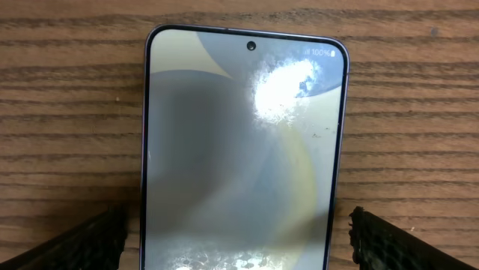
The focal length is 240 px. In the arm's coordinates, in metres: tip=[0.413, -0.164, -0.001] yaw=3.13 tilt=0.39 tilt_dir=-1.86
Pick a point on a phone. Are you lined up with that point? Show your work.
Phone: pixel (245, 86)
Spot straight below the gripper: (236, 215)
Error right in the image ≈ 0.003 m
Error up in the image ≈ 0.053 m
Image right, in the arm's axes = (cos(yaw), sin(yaw)) = (cos(3.13), sin(3.13)) = (-1.000, 0.012)
Image up, in the arm's axes = (-sin(yaw), cos(yaw)) = (-0.012, -1.000)
Move = error right * image right + error up * image up = 0.003 * (-1.000, 0.012) + 0.053 * (-0.012, -1.000) = (-0.004, -0.053) m
New position = tip + move = (0.413, -0.164) + (-0.004, -0.053) = (0.409, -0.217) m
Distance to move = sqrt((-0.004)^2 + (-0.053)^2) = 0.053 m
Lined up (within 0.02 m)? 0.053 >= 0.02, so no
